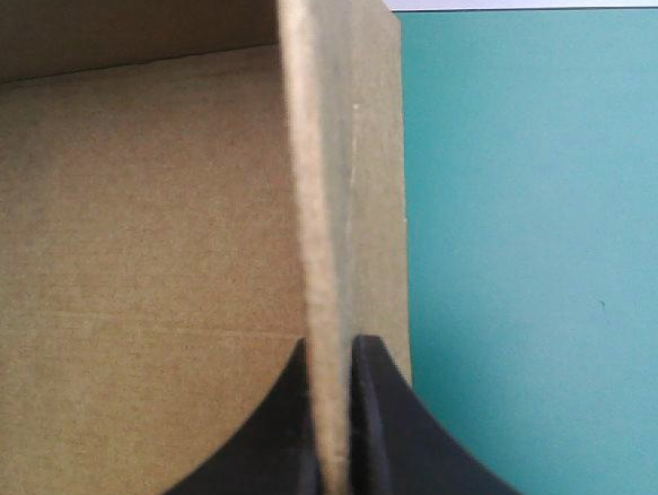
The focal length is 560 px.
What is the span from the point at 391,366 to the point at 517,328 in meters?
0.250

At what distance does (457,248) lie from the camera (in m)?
0.362

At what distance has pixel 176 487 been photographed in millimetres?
68

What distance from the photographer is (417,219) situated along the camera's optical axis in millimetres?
379

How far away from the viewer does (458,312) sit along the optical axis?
347 millimetres

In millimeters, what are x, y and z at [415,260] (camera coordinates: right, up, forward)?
(58, -9, 369)

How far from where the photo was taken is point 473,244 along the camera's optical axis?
14.14 inches

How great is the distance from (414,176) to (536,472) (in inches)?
7.78

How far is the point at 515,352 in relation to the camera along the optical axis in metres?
0.328

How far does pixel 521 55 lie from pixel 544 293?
179 millimetres

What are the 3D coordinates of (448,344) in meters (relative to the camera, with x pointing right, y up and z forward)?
(0.073, -0.059, 0.342)

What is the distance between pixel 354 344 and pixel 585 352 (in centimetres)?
24.8

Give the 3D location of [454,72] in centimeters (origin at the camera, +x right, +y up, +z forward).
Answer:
(9.4, 13.1, 41.4)

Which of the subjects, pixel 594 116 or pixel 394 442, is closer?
pixel 394 442

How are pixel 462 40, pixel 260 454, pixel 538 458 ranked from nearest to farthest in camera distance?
pixel 260 454, pixel 538 458, pixel 462 40

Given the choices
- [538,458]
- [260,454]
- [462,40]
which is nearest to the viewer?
[260,454]

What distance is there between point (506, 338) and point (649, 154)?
0.144m

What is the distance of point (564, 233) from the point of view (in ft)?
1.120

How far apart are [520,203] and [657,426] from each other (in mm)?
144

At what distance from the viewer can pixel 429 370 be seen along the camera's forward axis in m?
0.341

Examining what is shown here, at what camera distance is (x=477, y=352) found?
0.335m

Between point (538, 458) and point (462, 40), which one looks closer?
point (538, 458)

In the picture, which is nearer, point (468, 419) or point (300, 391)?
point (300, 391)
